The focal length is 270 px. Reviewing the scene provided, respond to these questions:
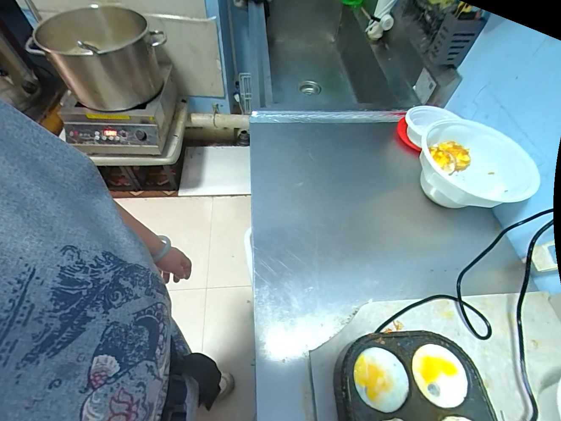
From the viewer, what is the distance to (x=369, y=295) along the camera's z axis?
540 mm

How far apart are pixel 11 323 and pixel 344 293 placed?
0.492 m

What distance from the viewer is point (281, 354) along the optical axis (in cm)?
47.7

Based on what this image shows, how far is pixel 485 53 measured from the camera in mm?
688

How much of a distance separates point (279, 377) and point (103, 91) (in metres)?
1.243

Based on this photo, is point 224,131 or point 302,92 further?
point 224,131

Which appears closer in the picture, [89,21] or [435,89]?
[435,89]

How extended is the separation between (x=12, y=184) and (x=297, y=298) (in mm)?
455

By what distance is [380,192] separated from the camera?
0.738 metres

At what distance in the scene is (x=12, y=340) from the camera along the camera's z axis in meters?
0.148

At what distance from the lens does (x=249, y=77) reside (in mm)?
1537

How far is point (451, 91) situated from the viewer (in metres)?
0.778

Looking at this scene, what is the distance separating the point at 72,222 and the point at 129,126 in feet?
3.845

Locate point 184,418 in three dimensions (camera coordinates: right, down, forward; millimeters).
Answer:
(-100, 217, 282)

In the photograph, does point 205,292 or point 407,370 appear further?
point 205,292

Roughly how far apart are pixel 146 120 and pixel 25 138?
1.108 metres

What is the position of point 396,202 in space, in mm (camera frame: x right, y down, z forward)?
(314, -21, 734)

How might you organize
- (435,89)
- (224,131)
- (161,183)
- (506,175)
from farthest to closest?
1. (224,131)
2. (161,183)
3. (435,89)
4. (506,175)

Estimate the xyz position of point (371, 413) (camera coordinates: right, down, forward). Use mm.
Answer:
(125, 277, 371)

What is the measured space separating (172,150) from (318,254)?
104.4 centimetres

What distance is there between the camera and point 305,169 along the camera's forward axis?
0.719 metres

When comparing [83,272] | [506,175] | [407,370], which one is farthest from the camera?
[506,175]

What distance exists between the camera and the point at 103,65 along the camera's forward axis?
3.508ft
